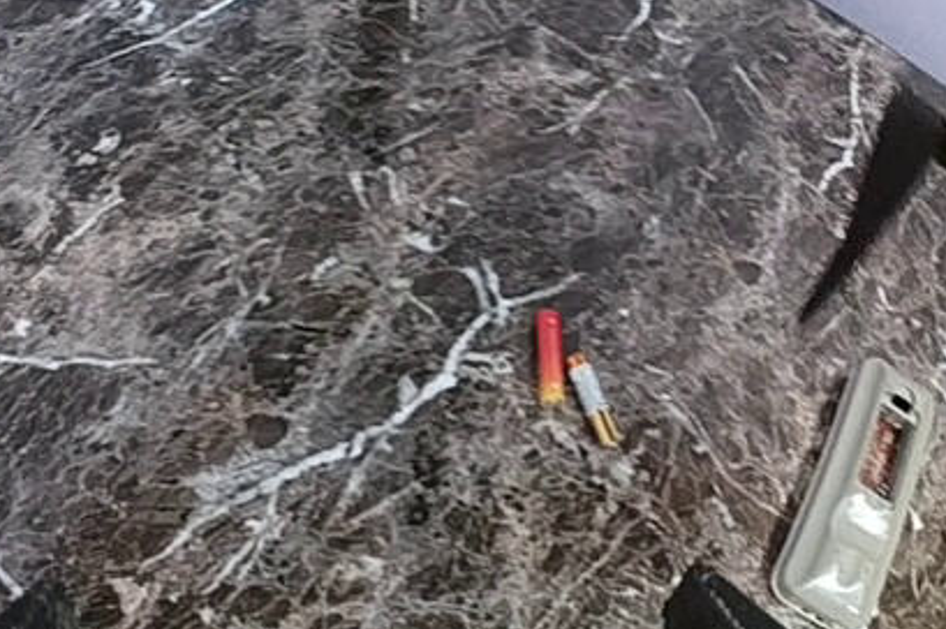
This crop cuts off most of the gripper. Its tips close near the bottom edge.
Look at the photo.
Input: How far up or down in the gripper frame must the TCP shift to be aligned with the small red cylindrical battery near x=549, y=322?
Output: You'd move 9.5 centimeters down.
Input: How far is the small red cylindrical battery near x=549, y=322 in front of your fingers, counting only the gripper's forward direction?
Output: 22.2 centimeters in the pointing direction.
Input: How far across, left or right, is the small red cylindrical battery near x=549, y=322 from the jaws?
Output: About 7.9 centimeters right, I think.
